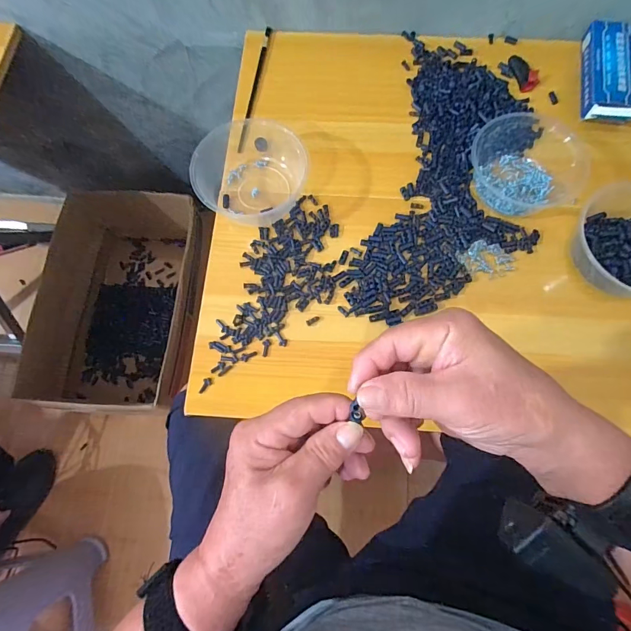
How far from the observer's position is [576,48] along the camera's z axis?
1.861 ft

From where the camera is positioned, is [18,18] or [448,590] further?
[18,18]

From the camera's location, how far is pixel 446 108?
54.0 cm

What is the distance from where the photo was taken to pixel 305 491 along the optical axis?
22.9 centimetres

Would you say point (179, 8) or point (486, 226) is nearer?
point (486, 226)

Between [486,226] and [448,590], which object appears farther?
[486,226]

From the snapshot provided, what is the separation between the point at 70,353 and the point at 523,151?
100.7cm

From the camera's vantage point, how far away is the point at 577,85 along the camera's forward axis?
0.553 meters

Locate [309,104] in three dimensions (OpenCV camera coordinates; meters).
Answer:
(-0.008, -0.314, 0.582)

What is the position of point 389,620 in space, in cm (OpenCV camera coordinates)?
(5.7, 23.5, 30.1)

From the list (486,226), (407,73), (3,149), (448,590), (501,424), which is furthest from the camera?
(3,149)

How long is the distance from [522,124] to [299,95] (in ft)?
1.038

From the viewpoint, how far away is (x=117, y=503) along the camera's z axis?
2.970 feet

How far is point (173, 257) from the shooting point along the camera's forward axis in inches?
41.45

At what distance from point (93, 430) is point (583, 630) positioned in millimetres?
977

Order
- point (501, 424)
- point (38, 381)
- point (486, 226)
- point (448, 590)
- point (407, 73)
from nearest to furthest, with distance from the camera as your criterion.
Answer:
point (501, 424)
point (448, 590)
point (486, 226)
point (407, 73)
point (38, 381)

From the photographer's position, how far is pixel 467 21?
58.6cm

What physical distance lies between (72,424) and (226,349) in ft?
2.337

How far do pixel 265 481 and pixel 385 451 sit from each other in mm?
737

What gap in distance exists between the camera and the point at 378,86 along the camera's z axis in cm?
58.2

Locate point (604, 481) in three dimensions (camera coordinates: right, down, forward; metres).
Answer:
(0.159, 0.092, 0.216)

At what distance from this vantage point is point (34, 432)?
39.51 inches

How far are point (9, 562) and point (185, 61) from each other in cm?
110.0
